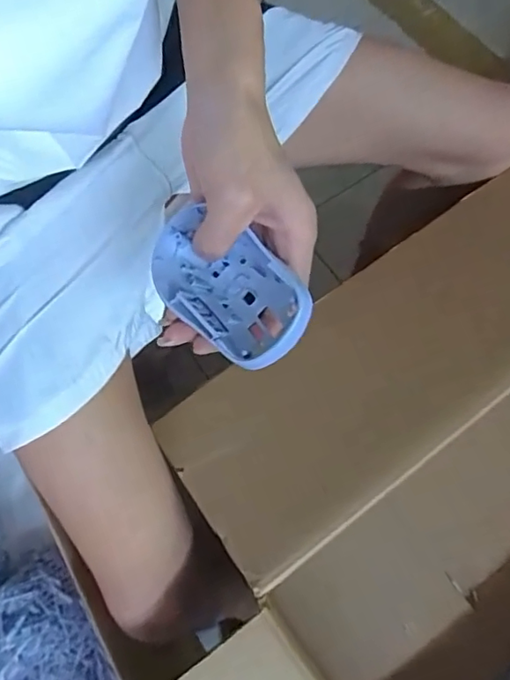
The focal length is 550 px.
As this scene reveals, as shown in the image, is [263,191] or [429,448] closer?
[263,191]

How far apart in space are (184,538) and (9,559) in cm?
29.1

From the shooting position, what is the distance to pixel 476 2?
1.535m

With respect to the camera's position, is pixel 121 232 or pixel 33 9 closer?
pixel 33 9

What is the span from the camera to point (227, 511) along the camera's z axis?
440 mm

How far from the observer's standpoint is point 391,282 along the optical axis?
2.080 feet

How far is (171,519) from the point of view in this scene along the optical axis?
450mm

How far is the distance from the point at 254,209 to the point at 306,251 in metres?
0.039

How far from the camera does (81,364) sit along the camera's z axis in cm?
42.3

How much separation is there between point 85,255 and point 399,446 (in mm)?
274

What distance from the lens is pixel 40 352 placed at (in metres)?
0.405

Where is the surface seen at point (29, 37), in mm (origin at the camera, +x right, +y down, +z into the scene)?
(-119, -160, 271)

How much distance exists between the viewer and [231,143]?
279 mm

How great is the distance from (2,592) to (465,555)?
1.683 ft

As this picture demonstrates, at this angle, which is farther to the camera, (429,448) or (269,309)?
(429,448)

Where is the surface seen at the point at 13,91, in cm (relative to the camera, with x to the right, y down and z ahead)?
(-13.8, -14.2, 29.4)

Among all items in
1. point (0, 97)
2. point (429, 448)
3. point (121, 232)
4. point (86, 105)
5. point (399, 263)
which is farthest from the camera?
point (399, 263)

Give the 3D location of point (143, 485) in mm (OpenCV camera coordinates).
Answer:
(-93, 118, 456)

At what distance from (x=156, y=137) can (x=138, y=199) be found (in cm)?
5.2

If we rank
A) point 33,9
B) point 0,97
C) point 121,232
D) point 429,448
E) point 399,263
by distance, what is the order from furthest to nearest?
point 399,263 → point 121,232 → point 429,448 → point 0,97 → point 33,9

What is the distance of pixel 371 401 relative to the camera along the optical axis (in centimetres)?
43.7

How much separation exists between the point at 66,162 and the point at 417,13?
3.975ft

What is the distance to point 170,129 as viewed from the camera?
43.3 centimetres
